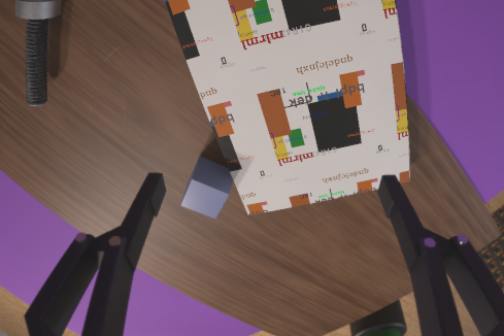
> How far does the hand need to go straight ahead to be even with the block (cm)?
8.2 centimeters
> Lateral offset, tool tip to the block (cm)?
left by 5.2 centimeters
